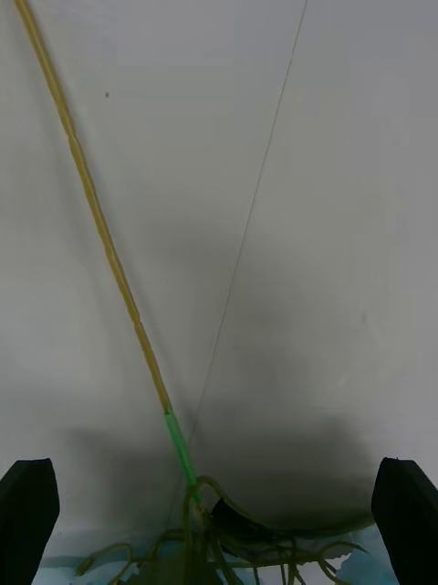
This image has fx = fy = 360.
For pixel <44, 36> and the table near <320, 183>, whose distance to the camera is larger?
The table near <320, 183>.
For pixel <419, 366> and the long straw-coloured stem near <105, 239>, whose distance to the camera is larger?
Pixel <419, 366>.
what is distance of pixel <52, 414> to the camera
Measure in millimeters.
128 millimeters.
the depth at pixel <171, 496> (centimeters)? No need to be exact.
15 centimeters.
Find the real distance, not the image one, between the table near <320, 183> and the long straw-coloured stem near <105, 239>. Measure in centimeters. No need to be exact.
7 centimeters.
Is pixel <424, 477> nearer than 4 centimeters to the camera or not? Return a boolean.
False
